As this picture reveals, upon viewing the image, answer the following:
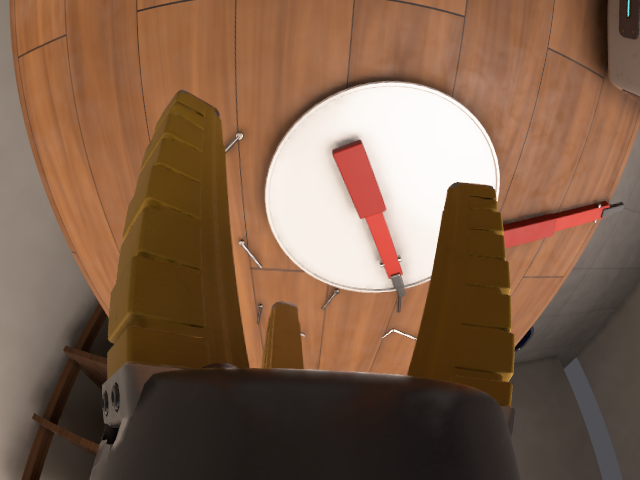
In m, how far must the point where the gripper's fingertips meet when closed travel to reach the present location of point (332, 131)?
0.20

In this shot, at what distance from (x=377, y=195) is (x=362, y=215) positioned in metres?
0.03

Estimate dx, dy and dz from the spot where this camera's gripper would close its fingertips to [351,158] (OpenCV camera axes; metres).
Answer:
(0.034, -0.075, 0.170)

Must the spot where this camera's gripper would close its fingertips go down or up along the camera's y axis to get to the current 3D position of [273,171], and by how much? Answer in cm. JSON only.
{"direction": "up", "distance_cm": 6.9}

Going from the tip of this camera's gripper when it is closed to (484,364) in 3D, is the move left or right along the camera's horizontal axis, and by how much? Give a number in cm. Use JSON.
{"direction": "right", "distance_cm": 3.8}

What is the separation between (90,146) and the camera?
318mm

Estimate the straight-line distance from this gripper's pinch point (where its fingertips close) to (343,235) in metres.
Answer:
0.26

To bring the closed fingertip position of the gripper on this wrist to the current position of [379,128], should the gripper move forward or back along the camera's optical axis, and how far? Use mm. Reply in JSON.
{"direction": "forward", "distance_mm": 168}

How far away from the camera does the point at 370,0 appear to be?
0.753 ft

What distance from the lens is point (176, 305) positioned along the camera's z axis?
47 millimetres

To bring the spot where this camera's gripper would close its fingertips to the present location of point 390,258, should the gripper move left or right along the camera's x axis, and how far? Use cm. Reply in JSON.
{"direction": "right", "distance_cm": 9.6}

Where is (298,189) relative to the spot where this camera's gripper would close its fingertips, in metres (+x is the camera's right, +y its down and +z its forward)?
(-0.024, -0.050, 0.215)

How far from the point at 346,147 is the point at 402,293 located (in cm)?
23.9

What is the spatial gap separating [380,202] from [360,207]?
2.4 centimetres

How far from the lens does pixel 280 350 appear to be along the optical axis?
0.12m

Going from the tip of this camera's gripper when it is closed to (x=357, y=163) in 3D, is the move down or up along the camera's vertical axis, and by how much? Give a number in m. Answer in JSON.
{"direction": "up", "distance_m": 0.071}

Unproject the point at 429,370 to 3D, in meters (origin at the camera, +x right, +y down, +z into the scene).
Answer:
(0.025, 0.030, 0.061)

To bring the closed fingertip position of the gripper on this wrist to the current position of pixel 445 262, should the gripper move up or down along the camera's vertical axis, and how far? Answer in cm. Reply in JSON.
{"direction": "down", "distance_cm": 1.7}

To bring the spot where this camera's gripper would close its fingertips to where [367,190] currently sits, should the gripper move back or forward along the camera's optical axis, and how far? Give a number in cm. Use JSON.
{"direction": "forward", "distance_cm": 19.3}

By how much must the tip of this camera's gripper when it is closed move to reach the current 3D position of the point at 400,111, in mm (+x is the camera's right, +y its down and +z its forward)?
(87, -126, 155)
